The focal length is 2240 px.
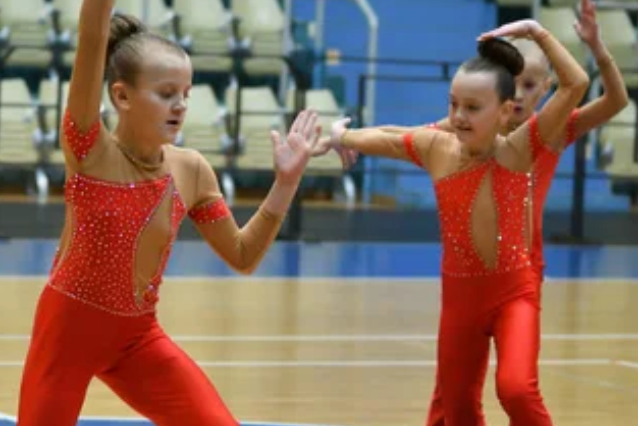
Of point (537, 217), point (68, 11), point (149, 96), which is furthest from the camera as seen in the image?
point (68, 11)

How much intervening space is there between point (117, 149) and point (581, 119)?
235 cm

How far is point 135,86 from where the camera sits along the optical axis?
5.18 meters

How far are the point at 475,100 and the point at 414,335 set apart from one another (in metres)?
5.94

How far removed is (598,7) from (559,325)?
8.24 m

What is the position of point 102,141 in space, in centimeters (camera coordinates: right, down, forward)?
(-50, -17, 518)

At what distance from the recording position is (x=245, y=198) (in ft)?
61.2

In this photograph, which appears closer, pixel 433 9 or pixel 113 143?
pixel 113 143

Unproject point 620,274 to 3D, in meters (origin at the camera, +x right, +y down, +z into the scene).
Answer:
(2.15, 0.44, 16.11)

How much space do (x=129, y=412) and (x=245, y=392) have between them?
29.5 inches

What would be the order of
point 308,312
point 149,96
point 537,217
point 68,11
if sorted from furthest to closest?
1. point 68,11
2. point 308,312
3. point 537,217
4. point 149,96

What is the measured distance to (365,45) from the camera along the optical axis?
20.6 metres

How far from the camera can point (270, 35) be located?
18.9 m

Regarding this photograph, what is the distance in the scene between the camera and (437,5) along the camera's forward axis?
21.3 metres

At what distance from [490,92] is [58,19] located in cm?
1218

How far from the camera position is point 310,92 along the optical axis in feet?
61.9

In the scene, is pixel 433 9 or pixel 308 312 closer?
pixel 308 312

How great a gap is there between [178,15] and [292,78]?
3.82ft

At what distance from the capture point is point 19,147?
690 inches

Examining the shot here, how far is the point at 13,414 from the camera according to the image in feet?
29.9

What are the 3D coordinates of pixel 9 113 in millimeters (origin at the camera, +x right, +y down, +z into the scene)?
(-2459, -793, 17690)

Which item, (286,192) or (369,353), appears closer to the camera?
(286,192)

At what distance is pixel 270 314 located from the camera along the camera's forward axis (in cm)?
1290
